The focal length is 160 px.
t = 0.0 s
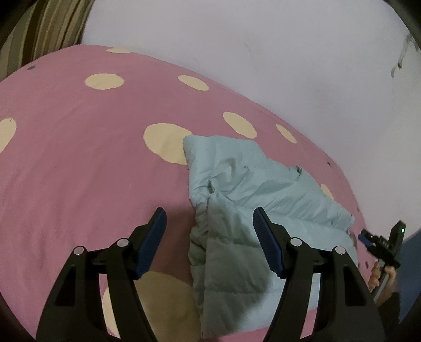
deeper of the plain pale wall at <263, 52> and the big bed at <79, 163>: the plain pale wall
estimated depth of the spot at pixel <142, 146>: 24.2 centimeters
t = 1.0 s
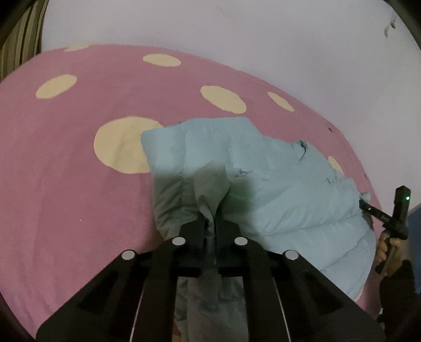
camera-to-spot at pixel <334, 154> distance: 48.4 centimeters
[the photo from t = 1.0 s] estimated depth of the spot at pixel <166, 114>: 24.8 centimeters
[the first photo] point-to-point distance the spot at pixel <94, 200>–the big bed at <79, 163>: 6.4 centimeters
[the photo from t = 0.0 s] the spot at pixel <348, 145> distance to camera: 77.0 centimeters
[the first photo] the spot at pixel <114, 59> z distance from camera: 40.7 centimeters
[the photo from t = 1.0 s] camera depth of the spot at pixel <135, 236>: 13.3 centimeters
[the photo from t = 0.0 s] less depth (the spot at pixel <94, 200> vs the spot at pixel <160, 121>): the spot at pixel <94, 200>
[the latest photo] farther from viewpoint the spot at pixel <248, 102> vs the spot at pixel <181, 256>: the spot at pixel <248, 102>
